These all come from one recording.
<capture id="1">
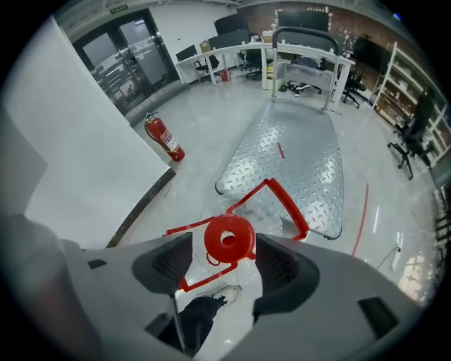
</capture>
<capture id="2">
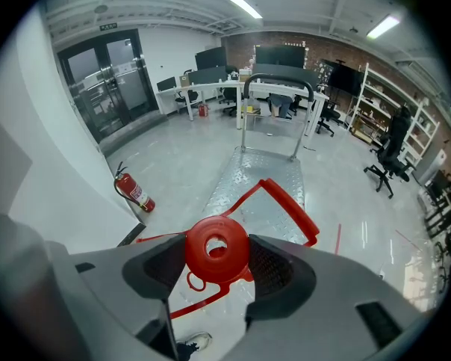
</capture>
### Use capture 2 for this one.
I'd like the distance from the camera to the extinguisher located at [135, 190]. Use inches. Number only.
27

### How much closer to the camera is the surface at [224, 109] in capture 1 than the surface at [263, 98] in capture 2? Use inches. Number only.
86

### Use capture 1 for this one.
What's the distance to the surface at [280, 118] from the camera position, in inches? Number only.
26

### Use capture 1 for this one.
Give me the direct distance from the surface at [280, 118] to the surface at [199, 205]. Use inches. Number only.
33

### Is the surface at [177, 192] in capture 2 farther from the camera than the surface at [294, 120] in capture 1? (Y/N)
Y

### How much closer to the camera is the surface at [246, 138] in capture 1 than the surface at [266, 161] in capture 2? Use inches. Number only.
13

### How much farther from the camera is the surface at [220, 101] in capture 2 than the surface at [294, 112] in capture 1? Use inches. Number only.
104

